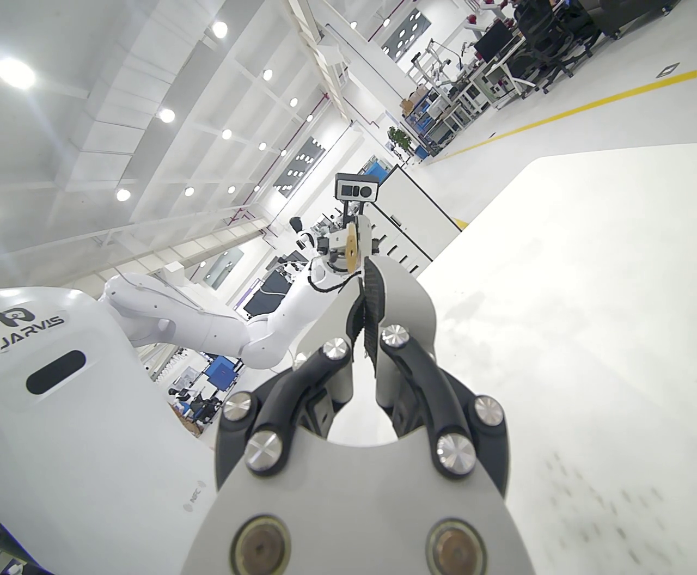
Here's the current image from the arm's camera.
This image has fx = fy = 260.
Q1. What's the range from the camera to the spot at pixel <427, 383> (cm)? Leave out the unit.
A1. 7.1

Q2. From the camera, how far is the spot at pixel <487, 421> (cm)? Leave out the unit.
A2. 6.5

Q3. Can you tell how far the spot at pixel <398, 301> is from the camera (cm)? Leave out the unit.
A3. 10.0

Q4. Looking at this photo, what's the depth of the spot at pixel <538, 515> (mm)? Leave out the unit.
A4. 187

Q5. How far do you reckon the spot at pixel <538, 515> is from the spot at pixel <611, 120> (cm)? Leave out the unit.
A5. 265.9

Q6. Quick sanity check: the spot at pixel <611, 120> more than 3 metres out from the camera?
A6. No

